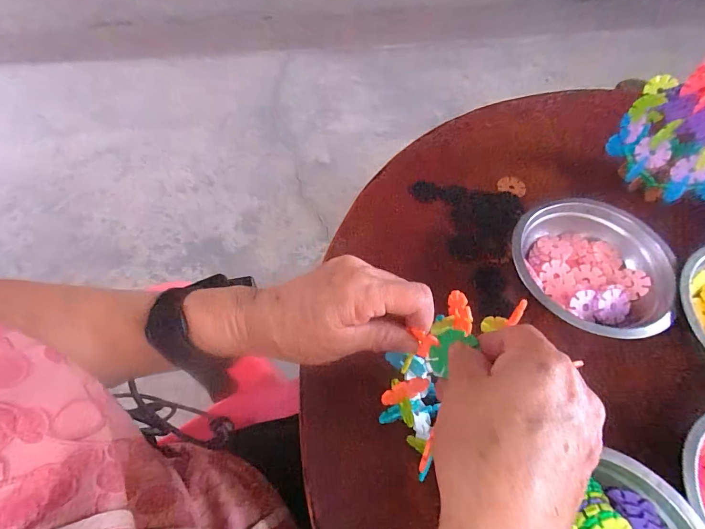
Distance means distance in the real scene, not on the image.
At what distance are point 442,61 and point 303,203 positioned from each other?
2.813ft

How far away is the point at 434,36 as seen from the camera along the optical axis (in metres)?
1.493

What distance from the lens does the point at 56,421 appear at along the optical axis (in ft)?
0.580

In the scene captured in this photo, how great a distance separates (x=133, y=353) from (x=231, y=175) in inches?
38.71

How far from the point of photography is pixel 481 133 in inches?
18.93

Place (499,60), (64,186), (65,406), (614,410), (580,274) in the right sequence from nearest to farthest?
1. (65,406)
2. (580,274)
3. (614,410)
4. (64,186)
5. (499,60)

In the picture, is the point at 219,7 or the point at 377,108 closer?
the point at 377,108

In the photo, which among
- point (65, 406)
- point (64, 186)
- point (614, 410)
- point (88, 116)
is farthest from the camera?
point (88, 116)

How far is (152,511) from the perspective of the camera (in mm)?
202

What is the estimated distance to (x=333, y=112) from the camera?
4.237 feet

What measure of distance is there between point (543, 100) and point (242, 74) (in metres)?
1.226

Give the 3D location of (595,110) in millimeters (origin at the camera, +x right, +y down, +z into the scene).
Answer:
(316, -200, 508)

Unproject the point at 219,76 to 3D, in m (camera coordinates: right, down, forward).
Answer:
(-0.500, -0.706, 1.421)

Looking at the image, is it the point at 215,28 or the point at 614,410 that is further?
the point at 215,28

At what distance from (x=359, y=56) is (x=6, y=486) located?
1595mm

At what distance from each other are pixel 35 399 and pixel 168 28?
190.5 centimetres

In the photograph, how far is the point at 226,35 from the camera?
1582 millimetres

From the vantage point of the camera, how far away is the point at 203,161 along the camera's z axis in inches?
46.94

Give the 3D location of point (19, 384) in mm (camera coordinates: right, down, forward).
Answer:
(-160, 58, 174)

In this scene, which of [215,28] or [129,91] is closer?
[129,91]

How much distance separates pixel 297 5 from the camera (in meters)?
1.605

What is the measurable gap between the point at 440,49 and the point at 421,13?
0.219 m

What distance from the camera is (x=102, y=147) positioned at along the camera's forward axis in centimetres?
120.9
